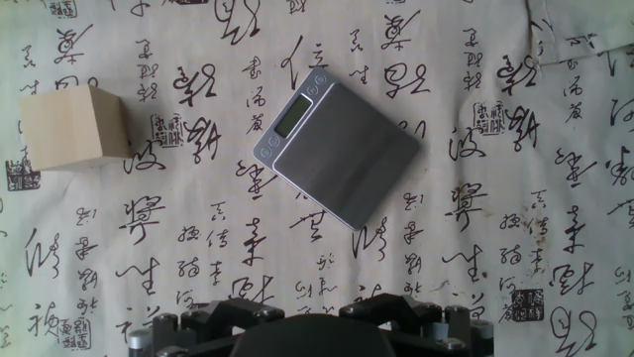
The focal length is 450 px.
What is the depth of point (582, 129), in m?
0.423
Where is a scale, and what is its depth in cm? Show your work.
Location: (331, 145)
Edge pixels: (283, 109), (390, 188)
Apparent span = √((390 - 283)² + (188 - 109)²) = 133 px
Real span ≈ 12.3 cm
Distance = focal length × real span / apparent span = 450 × 12.3 / 133 = 41.6 cm
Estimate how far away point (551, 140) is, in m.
0.423
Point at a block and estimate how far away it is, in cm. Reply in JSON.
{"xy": [73, 129], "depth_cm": 35.9}
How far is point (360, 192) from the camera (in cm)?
41.3
